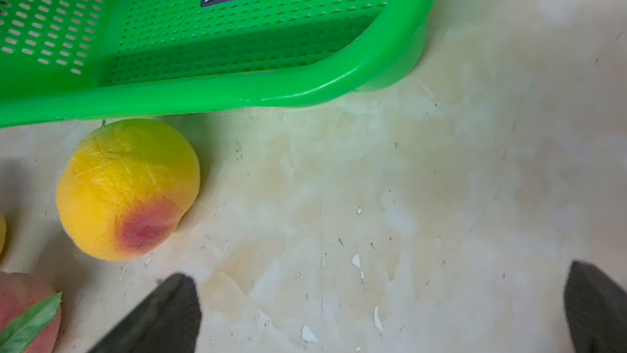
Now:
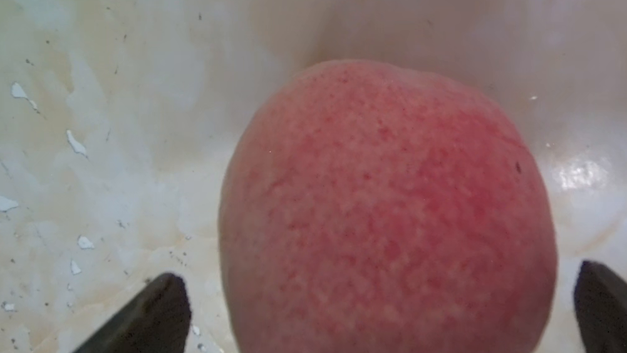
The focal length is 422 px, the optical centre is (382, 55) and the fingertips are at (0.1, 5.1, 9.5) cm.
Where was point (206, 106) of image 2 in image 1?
[485, 347]
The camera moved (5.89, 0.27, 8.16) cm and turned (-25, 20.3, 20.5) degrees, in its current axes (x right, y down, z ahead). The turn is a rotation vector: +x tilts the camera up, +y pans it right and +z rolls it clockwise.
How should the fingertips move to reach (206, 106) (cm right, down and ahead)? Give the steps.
In image 1: (485, 347)
Lens distortion: small
Without the rotation = (485, 347) rotated by (25, -20.3, -20.5) degrees = (378, 104)
Parallax in x = 378 - 206 = 172 px
Pixels from centre = 378 - 382 = -4 px
Depth = (focal length * move right - pixels from centre * move ahead) / parallax = (422 * 5.89 - (-4) * 8.16) / 172 = (2485.58 - (-32.64)) / 172 = 2518.22 / 172 = 14.6 cm
Right of the camera = (x - centre x) * depth / focal length = (206 - 382) * 14.6 / 422 = -6.1 cm
Down from the camera = (y - centre y) * depth / focal length = (106 - 55) * 14.6 / 422 = 1.8 cm
Offset = (right, down, depth) - fingertips = (-6.1, 1.8, 14.6) - (0.1, 5.1, 9.5) = (-6.2, -3.3, 5.1) cm
Would the fingertips close on that exact spot? no
